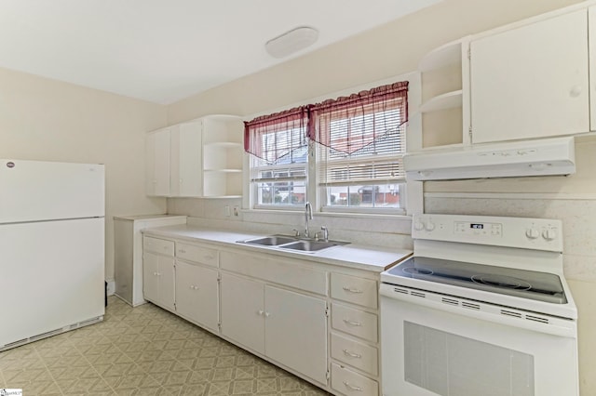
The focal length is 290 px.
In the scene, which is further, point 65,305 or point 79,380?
point 65,305

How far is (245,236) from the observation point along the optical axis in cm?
283

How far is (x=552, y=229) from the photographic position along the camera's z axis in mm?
1531

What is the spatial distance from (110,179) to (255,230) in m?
2.14

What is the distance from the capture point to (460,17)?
1.91 m

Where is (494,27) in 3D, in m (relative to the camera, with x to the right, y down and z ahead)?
(1.20, -1.04, 1.78)

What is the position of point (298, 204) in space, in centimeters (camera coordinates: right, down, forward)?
(0, 6, 287)

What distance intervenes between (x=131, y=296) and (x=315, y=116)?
2.91 m

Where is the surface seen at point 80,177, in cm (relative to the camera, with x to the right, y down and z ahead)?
(-212, -20, 285)

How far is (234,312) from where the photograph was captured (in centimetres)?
241

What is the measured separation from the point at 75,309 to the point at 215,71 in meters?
2.77

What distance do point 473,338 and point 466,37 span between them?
62.3 inches

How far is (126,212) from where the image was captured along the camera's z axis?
153 inches

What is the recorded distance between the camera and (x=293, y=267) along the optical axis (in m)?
2.01

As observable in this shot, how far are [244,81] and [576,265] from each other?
10.3 ft

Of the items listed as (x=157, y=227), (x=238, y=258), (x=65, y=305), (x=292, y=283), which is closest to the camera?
(x=292, y=283)

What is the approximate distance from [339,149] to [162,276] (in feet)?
7.61

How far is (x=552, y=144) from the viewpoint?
1.24m

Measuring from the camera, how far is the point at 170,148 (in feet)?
12.1

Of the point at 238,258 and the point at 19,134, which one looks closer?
the point at 238,258

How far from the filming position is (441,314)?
138cm

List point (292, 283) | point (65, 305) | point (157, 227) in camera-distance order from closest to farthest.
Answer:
point (292, 283)
point (65, 305)
point (157, 227)

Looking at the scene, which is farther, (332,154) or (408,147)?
(332,154)
